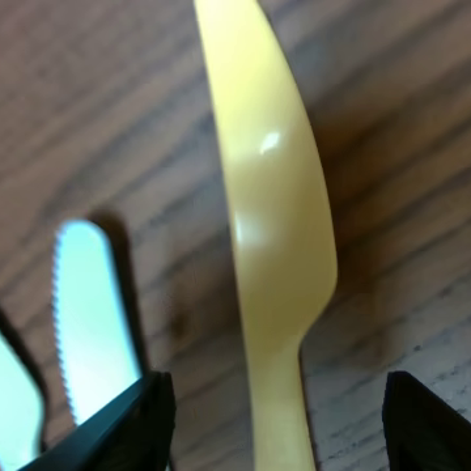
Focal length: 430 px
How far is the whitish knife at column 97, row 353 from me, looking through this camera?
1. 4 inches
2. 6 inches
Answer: 1
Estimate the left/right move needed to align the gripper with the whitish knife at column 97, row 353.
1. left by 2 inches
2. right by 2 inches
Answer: 1
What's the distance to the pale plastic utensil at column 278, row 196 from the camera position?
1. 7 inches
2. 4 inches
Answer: 2
